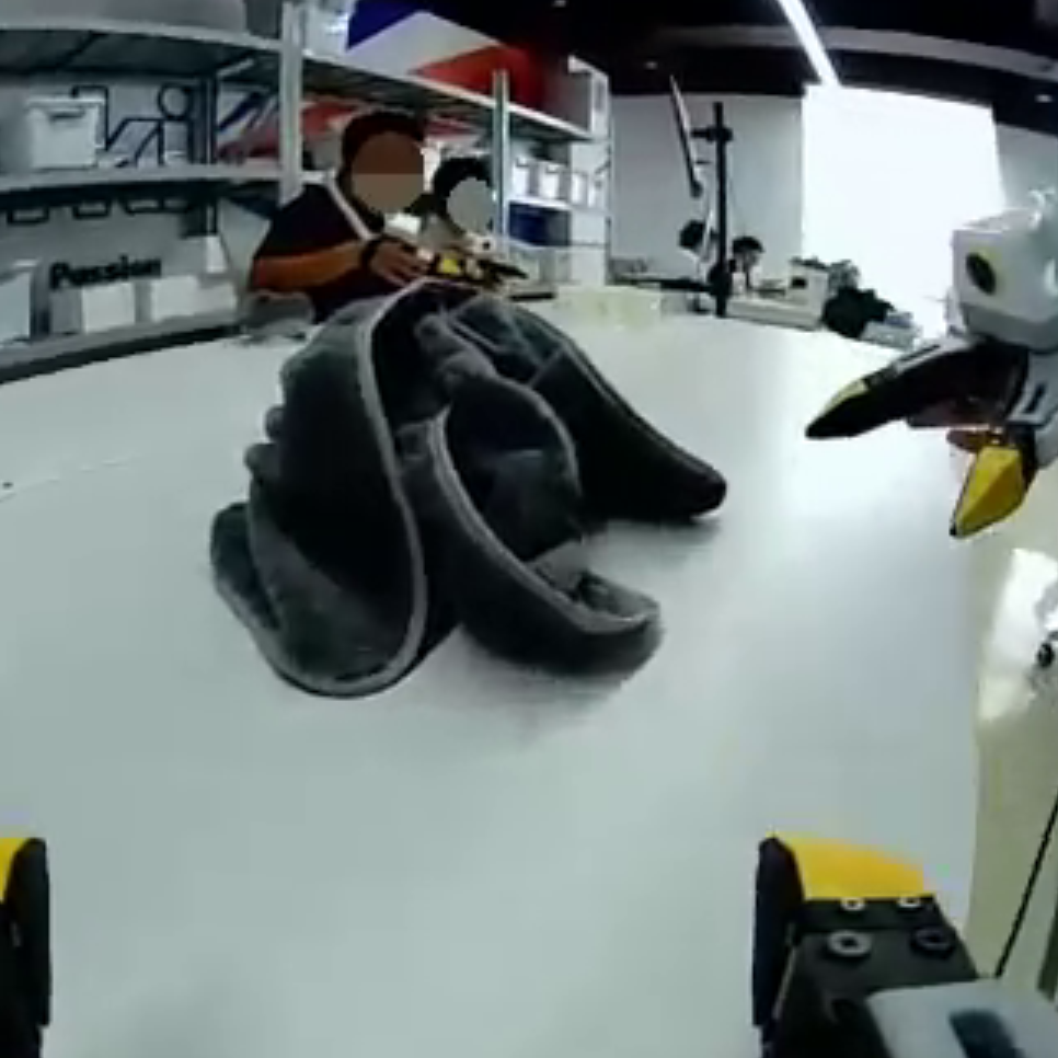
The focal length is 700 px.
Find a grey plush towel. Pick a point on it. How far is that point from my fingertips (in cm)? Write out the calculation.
Where the fingertips would meet: at (414, 798), depth ~ 12.4 cm
Grey plush towel: at (438, 464), depth ~ 27.2 cm
Forward = object depth - fingertip depth = 27.2 - 12.4 = 14.8 cm
Right of the fingertips ~ 0.7 cm
Down from the fingertips ~ -7.6 cm
Straight-line distance = sqrt(forward**2 + right**2 + down**2) = sqrt(14.8**2 + 0.7**2 + (-7.6)**2) = 16.7 cm
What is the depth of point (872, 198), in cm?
441.5
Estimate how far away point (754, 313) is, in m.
2.942
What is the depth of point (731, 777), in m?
0.206
